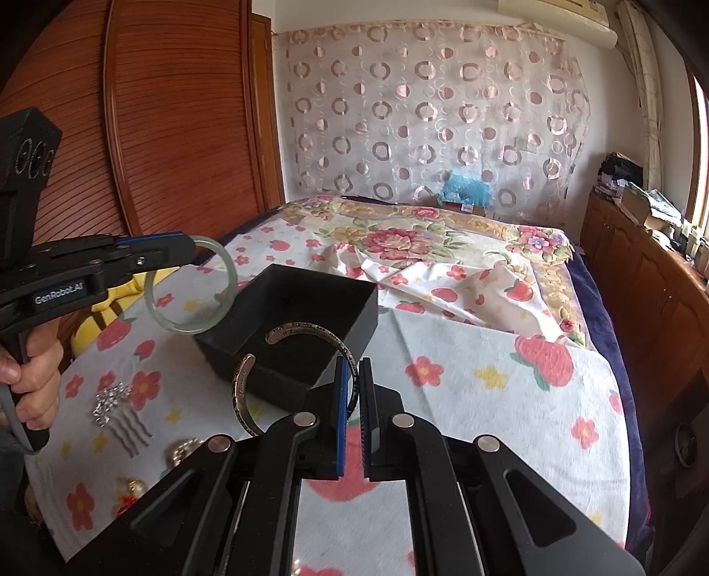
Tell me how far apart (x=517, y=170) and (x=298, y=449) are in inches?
81.82

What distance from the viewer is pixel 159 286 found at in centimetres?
39.3

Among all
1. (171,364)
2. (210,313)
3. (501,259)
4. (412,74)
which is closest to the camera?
(171,364)

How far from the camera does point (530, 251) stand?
98.0 centimetres

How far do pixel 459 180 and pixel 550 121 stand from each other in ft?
2.84

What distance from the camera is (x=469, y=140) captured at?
1559mm

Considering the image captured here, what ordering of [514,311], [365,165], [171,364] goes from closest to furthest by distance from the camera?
[171,364], [514,311], [365,165]

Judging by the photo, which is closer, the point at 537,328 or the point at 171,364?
the point at 171,364

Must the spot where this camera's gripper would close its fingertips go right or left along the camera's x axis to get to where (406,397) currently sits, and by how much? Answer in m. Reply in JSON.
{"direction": "right", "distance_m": 0.044}

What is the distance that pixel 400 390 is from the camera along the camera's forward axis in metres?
0.23

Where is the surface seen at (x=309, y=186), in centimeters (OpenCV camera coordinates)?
(-37.6, -96.2, 218.6)

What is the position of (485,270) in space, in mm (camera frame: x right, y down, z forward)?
(424, -91, 805)

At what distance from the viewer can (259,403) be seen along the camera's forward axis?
222 mm

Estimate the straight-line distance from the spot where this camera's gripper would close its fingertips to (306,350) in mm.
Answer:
131

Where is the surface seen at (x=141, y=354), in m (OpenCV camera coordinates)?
(-0.272, 0.071, 0.267)

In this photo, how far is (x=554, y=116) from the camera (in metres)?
1.14

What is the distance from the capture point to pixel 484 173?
164.9 cm

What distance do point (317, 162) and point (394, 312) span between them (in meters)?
2.09

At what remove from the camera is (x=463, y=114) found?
4.766 feet

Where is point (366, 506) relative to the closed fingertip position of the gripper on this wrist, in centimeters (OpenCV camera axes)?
(0.8, 10.8, 2.0)

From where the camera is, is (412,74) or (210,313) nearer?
(210,313)

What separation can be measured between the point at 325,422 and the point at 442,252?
99.8 centimetres

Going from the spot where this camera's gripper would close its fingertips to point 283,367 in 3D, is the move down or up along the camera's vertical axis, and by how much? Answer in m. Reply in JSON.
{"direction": "down", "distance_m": 0.026}

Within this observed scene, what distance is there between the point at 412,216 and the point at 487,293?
0.66 m

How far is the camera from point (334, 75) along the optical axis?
1.53m

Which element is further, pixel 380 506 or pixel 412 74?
pixel 412 74

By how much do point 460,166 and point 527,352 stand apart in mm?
1862
